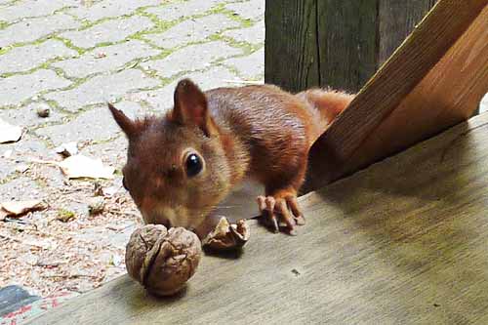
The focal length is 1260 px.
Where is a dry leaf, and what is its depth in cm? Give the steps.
Pixel: (85, 168)
Edge pixels: (58, 164), (114, 171)
Apparent size = √((114 − 58)² + (171 − 164)²) = 56 px
Physical size ≈ 5.7 cm
Depth = focal length × physical size / apparent size = 1260 × 5.7 / 56 = 128.2 cm
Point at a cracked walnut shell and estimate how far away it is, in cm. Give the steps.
Pixel: (162, 258)
Edge pixels: (125, 260), (200, 256)
Apparent size = √((200 − 125)² + (260 − 256)²) = 75 px
Physical size ≈ 3.5 cm
Depth = focal length × physical size / apparent size = 1260 × 3.5 / 75 = 58.8 cm
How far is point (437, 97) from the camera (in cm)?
67.8
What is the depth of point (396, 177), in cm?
67.6
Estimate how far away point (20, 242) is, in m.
1.129
